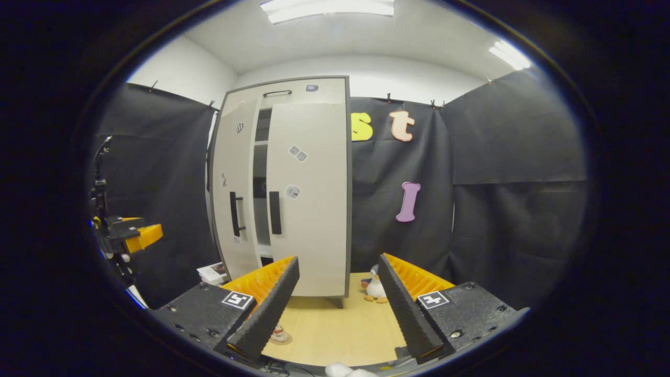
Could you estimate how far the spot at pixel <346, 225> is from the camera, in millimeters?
about 538 millimeters

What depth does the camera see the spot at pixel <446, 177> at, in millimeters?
about 989 millimeters

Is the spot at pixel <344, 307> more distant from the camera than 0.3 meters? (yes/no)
yes

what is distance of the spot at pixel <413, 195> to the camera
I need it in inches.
about 40.3 inches

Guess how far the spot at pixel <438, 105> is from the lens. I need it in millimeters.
about 1027 millimeters

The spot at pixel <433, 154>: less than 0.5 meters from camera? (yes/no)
no

